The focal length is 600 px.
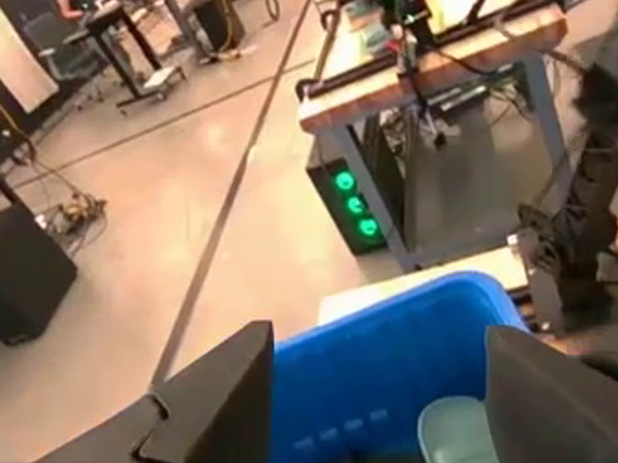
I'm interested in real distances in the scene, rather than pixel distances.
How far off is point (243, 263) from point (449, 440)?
2.850 m

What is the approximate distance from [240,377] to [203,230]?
12.972 ft

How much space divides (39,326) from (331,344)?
11.585 feet

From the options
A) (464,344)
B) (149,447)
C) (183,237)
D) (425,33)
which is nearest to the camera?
(149,447)

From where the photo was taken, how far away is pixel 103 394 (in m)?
3.028

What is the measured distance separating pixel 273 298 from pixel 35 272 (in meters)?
1.764

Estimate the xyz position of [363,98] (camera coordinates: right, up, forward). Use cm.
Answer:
(16.4, 39.8, 179.2)

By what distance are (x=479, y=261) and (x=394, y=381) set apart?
330 millimetres

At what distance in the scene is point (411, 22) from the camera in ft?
5.769

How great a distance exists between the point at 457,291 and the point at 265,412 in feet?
1.799

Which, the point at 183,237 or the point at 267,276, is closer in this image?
the point at 267,276

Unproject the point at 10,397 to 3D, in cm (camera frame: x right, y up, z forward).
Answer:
(-169.2, -94.6, 340.7)

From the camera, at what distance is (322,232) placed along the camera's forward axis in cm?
328.7

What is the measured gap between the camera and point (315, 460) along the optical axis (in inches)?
28.71

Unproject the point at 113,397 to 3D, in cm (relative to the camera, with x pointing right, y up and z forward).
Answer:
(-97.0, -82.7, 296.9)

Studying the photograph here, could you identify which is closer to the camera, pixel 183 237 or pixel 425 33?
pixel 425 33

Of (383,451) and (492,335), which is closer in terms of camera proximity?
(492,335)

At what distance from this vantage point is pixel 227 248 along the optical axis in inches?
142.54

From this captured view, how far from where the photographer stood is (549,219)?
73.3cm

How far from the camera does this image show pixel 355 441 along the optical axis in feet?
2.329

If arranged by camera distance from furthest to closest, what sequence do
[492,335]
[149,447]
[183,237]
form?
[183,237] > [492,335] > [149,447]

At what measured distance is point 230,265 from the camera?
135.72 inches

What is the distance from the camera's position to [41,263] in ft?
12.843
